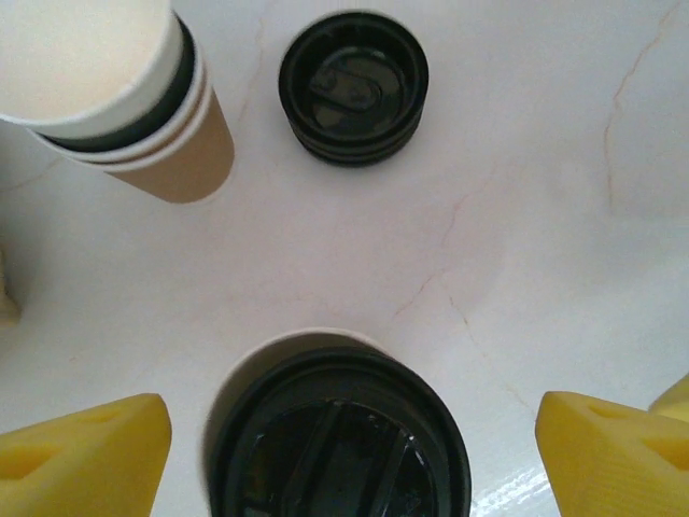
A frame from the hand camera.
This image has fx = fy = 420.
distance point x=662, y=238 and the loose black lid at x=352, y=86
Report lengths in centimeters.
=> About 22.4cm.
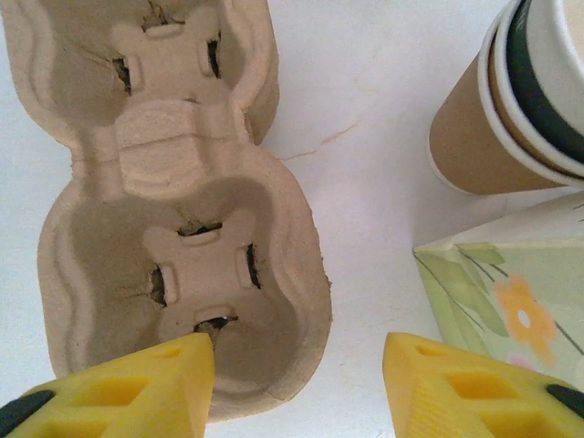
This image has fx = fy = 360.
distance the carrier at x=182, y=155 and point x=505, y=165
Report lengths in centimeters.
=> About 12.9cm.
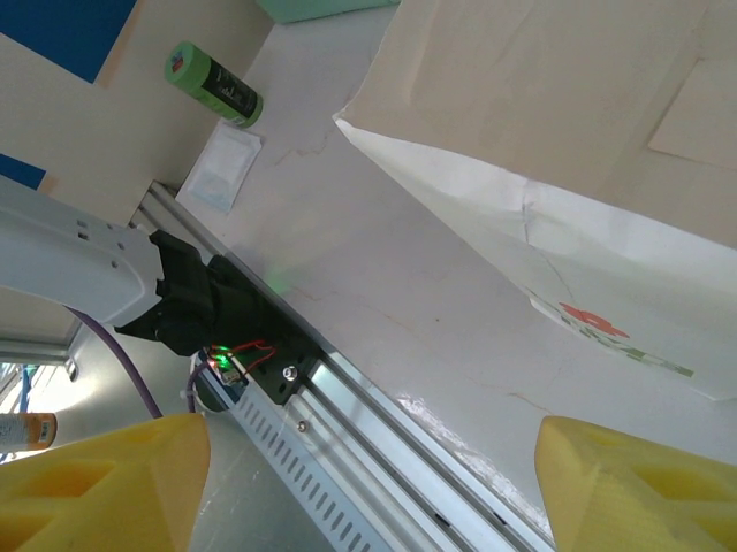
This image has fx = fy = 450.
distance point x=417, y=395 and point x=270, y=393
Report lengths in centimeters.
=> About 15.4cm.
